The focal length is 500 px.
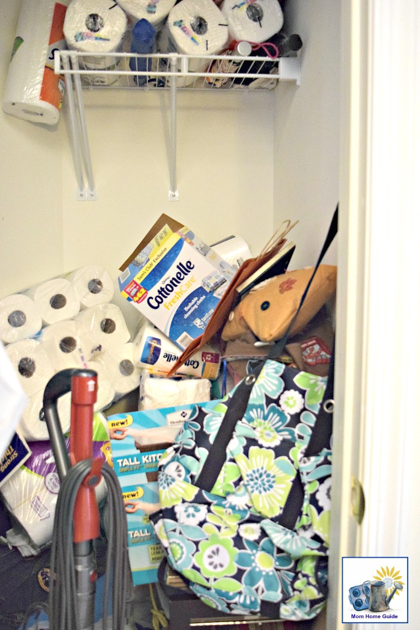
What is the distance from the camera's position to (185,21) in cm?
155

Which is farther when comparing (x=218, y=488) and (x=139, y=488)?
(x=139, y=488)

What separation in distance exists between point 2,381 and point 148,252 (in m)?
1.01

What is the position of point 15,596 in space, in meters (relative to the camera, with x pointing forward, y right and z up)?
(1.23, -0.48, -0.70)

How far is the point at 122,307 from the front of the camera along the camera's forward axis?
1.94 meters

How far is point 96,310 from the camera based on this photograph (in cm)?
160

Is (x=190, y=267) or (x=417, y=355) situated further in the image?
(x=190, y=267)

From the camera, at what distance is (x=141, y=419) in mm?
1215

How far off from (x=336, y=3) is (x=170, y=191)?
35.0 inches

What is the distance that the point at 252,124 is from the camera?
76.2 inches

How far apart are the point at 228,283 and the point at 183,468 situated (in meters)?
0.73

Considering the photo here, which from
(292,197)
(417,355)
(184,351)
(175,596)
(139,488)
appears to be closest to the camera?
(417,355)

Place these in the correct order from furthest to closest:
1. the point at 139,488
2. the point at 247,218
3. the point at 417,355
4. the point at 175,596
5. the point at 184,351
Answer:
1. the point at 247,218
2. the point at 184,351
3. the point at 139,488
4. the point at 175,596
5. the point at 417,355

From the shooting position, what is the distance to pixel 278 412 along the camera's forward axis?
98 cm

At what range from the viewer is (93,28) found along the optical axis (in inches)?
59.6

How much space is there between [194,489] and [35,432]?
61 centimetres

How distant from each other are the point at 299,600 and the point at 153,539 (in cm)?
38

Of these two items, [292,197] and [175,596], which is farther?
[292,197]

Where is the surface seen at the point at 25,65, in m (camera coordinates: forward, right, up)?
(1.54, -0.57, 0.78)

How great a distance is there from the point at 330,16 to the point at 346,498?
116cm

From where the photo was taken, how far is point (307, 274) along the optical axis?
3.84 feet

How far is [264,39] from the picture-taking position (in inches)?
62.6

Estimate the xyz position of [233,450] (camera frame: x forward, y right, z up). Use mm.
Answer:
(970, 47, -266)
